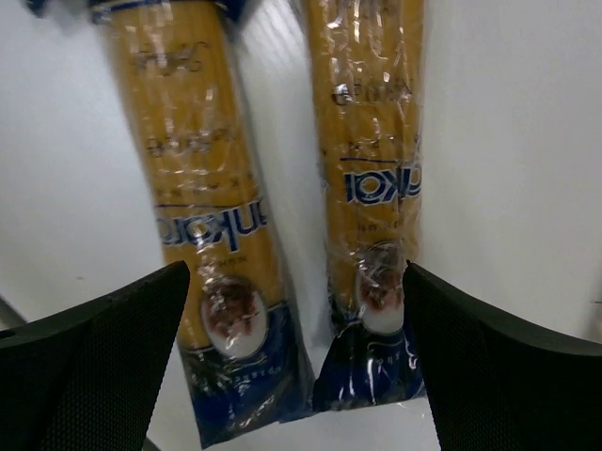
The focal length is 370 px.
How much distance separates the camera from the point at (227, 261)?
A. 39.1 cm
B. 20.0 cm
B
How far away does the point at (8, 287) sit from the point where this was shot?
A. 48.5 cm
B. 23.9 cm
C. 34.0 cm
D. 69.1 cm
B
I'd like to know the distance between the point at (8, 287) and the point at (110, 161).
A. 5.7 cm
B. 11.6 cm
B
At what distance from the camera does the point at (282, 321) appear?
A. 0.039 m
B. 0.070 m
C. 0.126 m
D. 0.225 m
D
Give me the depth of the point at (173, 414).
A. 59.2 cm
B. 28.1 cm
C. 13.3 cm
B
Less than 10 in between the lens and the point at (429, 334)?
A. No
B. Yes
B
